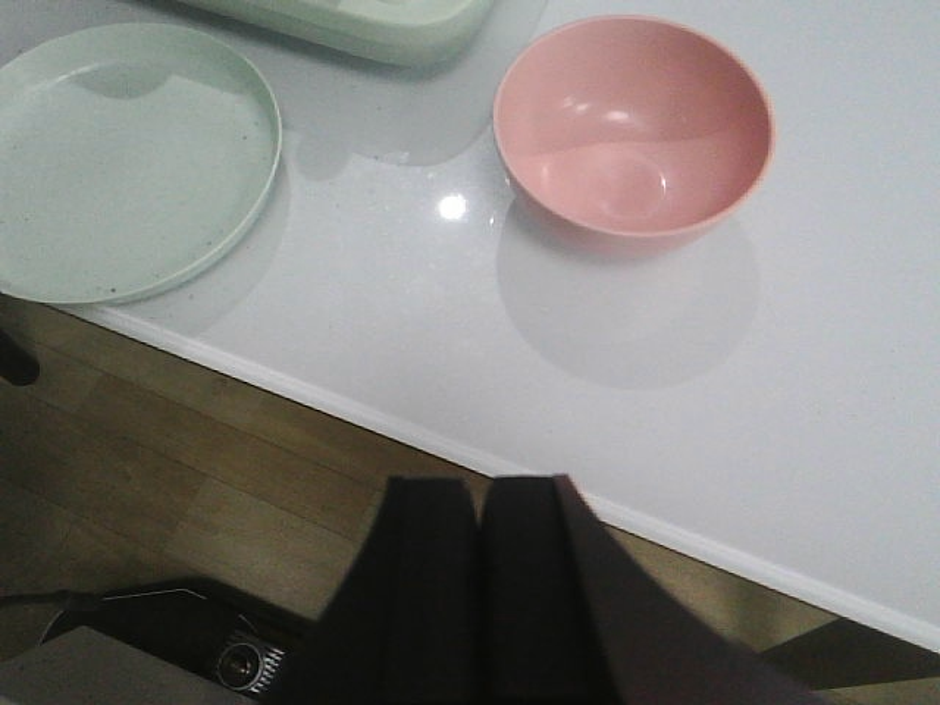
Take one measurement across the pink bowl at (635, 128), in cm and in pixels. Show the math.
Physical span ≈ 13.7 cm
Edges: (494, 127), (771, 127)
Span in the image = 771 − 494 = 277 px
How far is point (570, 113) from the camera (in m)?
0.390
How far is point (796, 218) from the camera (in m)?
0.395
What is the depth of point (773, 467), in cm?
33.9
